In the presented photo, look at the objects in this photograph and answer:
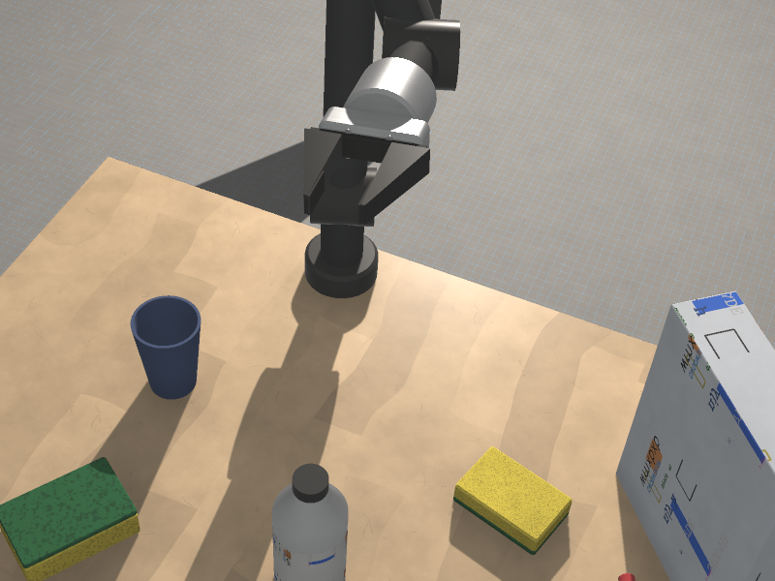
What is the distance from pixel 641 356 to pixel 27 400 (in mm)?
638

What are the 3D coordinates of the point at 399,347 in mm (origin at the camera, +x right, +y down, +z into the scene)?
(13, 60, 1320)

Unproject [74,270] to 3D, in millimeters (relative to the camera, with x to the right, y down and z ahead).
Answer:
(-345, -22, 1371)

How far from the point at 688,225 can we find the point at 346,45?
1512mm

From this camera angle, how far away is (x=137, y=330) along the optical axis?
1.215 m

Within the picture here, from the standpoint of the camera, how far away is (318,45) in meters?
2.891

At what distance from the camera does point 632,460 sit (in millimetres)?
1179

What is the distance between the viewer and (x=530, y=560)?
3.788ft

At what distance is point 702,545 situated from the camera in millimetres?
1067

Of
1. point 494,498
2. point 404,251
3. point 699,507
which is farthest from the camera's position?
point 404,251

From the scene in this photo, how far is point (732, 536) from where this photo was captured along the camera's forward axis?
1.011 meters

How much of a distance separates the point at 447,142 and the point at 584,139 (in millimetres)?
303

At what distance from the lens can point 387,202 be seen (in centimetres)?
93.4

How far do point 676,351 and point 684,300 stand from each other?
4.590 ft

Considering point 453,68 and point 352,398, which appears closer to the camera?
point 453,68

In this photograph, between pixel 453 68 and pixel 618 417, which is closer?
pixel 453 68

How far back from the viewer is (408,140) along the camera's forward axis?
0.970 metres
